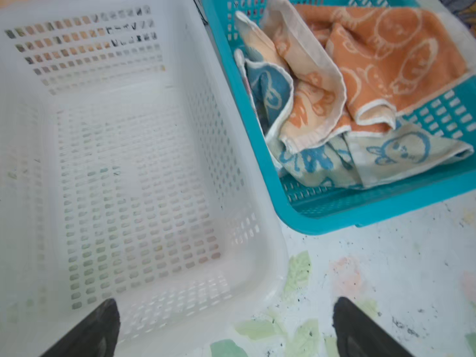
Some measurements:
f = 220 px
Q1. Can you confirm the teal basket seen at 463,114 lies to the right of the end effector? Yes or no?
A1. yes

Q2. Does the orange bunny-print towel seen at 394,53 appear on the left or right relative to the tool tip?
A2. right

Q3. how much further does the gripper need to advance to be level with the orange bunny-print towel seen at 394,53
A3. 268 millimeters

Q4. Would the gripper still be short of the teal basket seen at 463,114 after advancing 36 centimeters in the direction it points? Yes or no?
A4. no

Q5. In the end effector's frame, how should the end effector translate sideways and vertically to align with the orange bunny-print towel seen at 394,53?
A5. right: 225 millimeters, up: 106 millimeters

